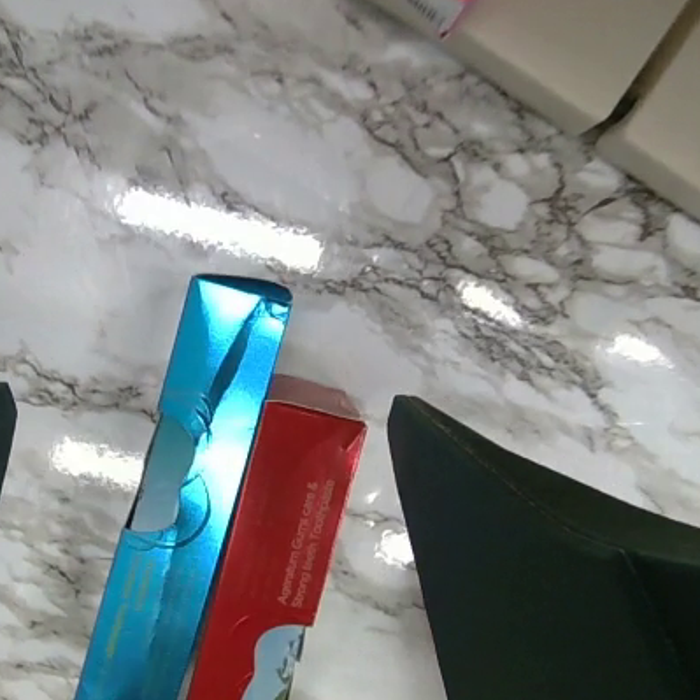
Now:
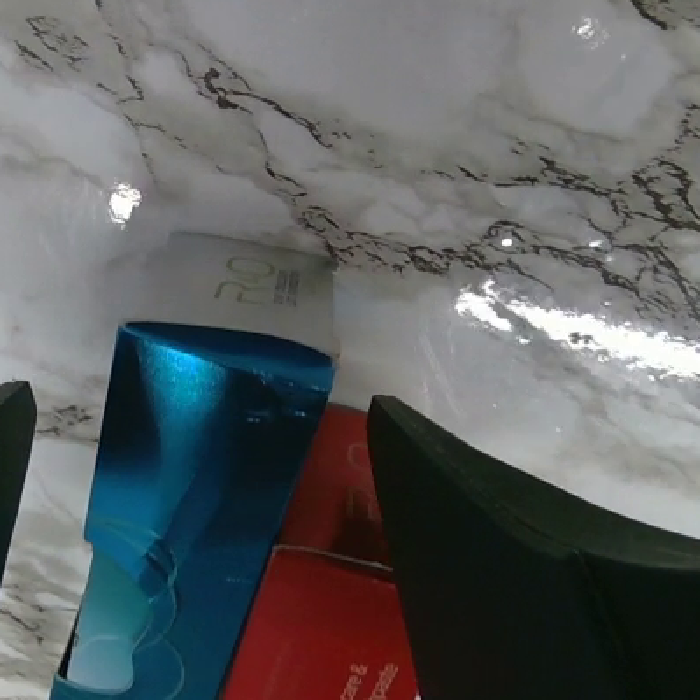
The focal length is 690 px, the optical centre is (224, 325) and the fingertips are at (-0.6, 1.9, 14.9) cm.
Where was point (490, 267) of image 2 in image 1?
[365, 290]
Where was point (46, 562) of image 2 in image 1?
[94, 514]
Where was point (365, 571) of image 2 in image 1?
[315, 413]
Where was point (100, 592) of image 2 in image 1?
[161, 450]
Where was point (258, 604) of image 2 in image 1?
[257, 443]
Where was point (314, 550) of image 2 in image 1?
[287, 402]
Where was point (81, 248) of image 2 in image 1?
[147, 283]
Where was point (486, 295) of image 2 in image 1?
[364, 306]
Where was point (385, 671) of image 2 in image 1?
[327, 485]
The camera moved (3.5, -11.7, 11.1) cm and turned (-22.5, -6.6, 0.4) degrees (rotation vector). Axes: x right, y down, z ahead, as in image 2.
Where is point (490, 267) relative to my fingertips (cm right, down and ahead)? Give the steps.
In image 1: (365, 290)
Lens distortion: small
With the camera's turn undone = (365, 290) rotated by (22.5, 6.6, -0.4) degrees = (470, -11)
Parallax in y = -11 - 267 = -278 px
Pixels from centre = -11 - 325 = -336 px
Depth = (focal length × move down - pixels from centre × move ahead) / parallax = (690 × (-11.7) - (-336) × 11.1) / (-278) = (-8073 - (-3729.6)) / (-278) = -4343.4 / (-278) = 15.6 cm
Right of the camera = (x - centre x) × depth / focal length = (490 - 224) × 15.6 / 690 = 6.0 cm
Down from the camera = (y - centre y) × depth / focal length = (267 - 325) × 15.6 / 690 = -1.3 cm
Offset = (right, down, depth) - fingertips = (6.0, -1.3, 15.6) - (-0.6, 1.9, 14.9) = (6.6, -3.2, 0.7) cm
Would the fingertips close on that exact spot? no
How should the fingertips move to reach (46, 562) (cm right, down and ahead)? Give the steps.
In image 1: (94, 514)
Lens distortion: small
With the camera's turn undone = (94, 514) rotated by (22.5, 6.6, -0.4) degrees = (179, 238)
Parallax in y = 238 - 562 = -324 px
Pixels from centre = 238 - 325 = -87 px
Depth = (focal length × move down - pixels from centre × move ahead) / parallax = (690 × (-11.7) - (-87) × 11.1) / (-324) = (-8073 - (-965.7)) / (-324) = -7107.3 / (-324) = 21.9 cm
Right of the camera = (x - centre x) × depth / focal length = (46 - 224) × 21.9 / 690 = -5.6 cm
Down from the camera = (y - centre y) × depth / focal length = (562 - 325) × 21.9 / 690 = 7.5 cm
Offset = (right, down, depth) - fingertips = (-5.6, 7.5, 21.9) - (-0.6, 1.9, 14.9) = (-5.0, 5.6, 7.0) cm
Would the fingertips close on that exact spot? no
